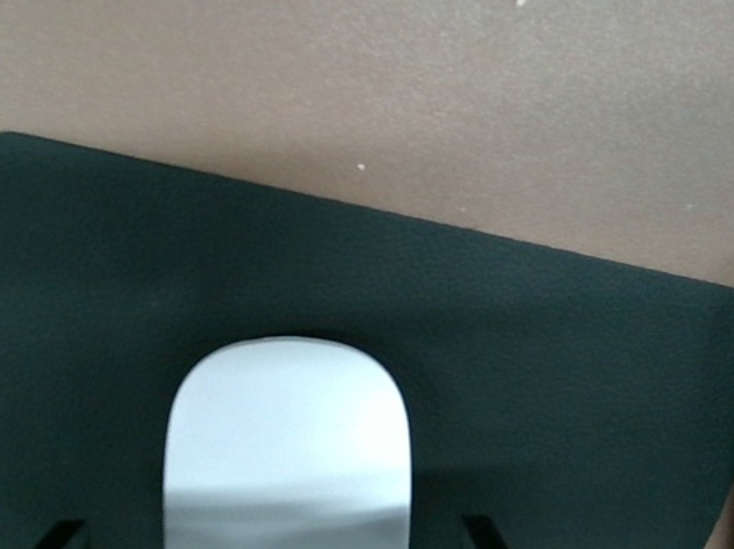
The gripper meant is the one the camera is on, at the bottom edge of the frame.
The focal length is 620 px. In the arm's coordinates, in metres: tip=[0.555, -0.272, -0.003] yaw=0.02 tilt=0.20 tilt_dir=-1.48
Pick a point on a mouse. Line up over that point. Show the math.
Mouse: pixel (287, 504)
Going straight down, the gripper lands at: (278, 529)
Gap right in the image ≈ 0.004 m
Gap up in the image ≈ 0.018 m
Image right, in the arm's axes = (cos(yaw), sin(yaw)) = (cos(0.02), sin(0.02)) = (1.000, 0.020)
Image up, in the arm's axes = (-sin(yaw), cos(yaw)) = (-0.020, 1.000)
Move = gap right × image right + gap up × image up = 0.004 × (1.000, 0.020) + 0.018 × (-0.020, 1.000) = (0.004, 0.018) m
Target = tip + move = (0.555, -0.272) + (0.004, 0.018) = (0.559, -0.254) m
Distance to move = √(0.004² + 0.018²) = 0.018 m
Lined up before moving (within 0.02 m)? 0.018 < 0.02, so yes
